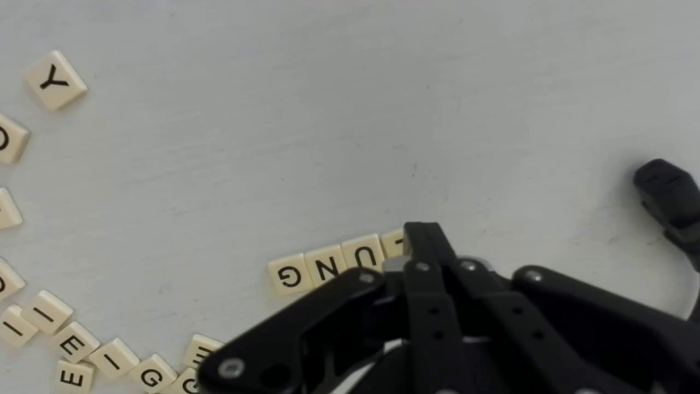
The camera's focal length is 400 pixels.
- What distance is the LUNG tiles seen at (329, 263) from the camera at? No need to be exact.
- 20 cm
- The LUNG tiles seen at (329, 263) to point (148, 274), how far? No need to be exact.
- 9 cm
- Determine whether point (391, 35) or point (503, 231) is closer to the camera.
- point (391, 35)
- Measure point (23, 214) to point (391, 35), straight line. No need to be exact.
- 19 cm
